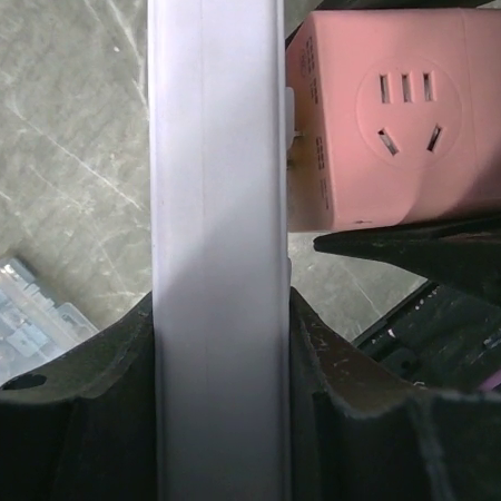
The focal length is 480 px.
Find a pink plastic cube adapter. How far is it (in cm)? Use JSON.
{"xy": [408, 156], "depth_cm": 12.8}
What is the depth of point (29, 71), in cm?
27.7
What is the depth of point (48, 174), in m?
0.294
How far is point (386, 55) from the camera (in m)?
0.127
